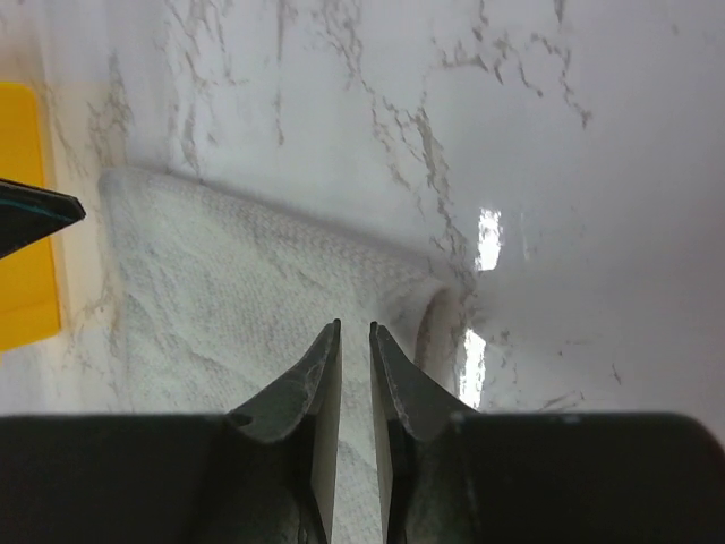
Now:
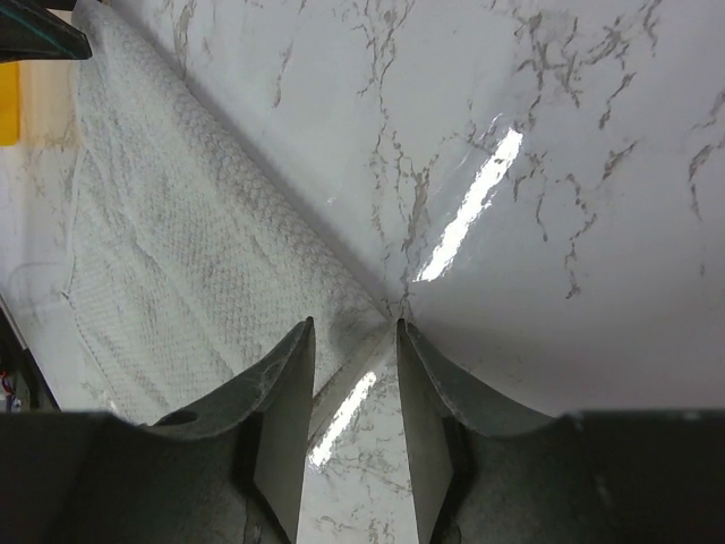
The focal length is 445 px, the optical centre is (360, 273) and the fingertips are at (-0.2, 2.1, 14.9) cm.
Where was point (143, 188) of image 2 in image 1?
[188, 296]
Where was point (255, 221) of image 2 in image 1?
[298, 252]
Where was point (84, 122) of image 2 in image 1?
[123, 269]
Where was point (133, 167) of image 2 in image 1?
[175, 282]
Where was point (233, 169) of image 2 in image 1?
[268, 223]
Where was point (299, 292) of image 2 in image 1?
[353, 294]
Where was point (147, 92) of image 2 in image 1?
[175, 205]
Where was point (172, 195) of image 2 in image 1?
[217, 286]
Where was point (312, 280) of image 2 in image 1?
[362, 273]
